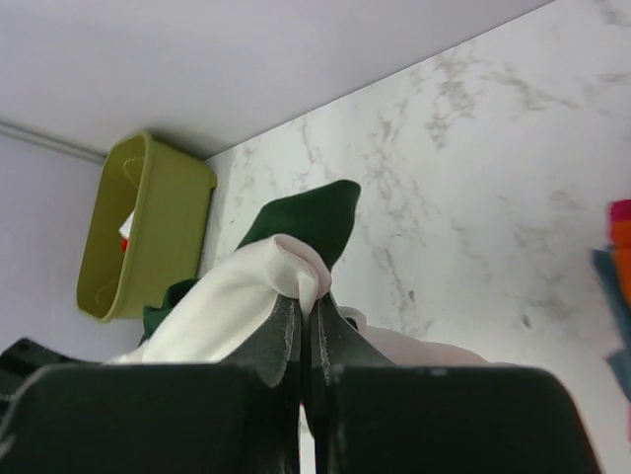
Pixel [433, 256] appears at a camera distance of 45.7 cm.
Measured in 3D, the distance from pixel [149, 130] to pixel [97, 392] is 85.6 cm.
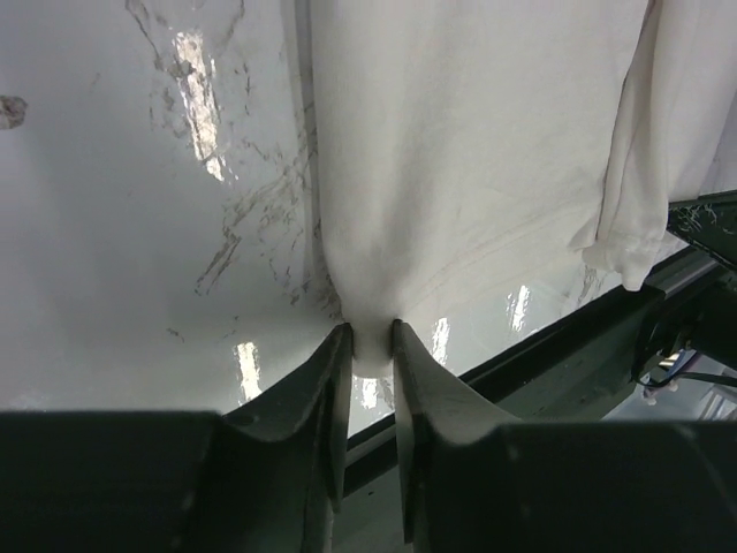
Pixel [195, 53] appears at a camera distance of 9.5 cm.
Measured in 3D, the distance from pixel [606, 377] to pixel [350, 444] is 25.2 cm.
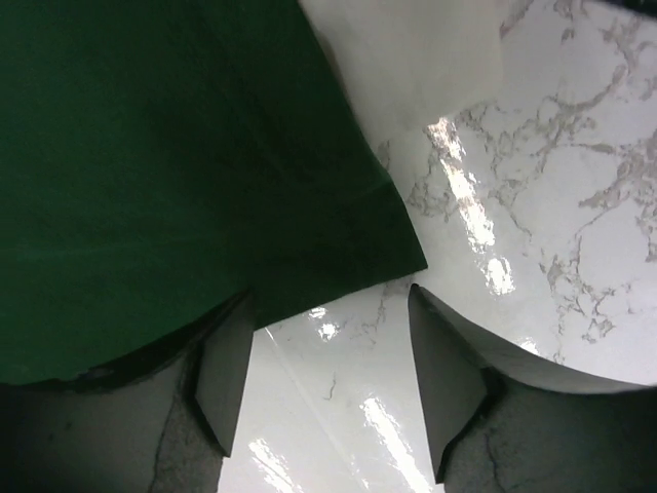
Pixel [6, 178] appears at a camera distance of 13.9 cm.
Measured in 3D, the distance from pixel [605, 214] to pixel [355, 151] is 9.1 cm.
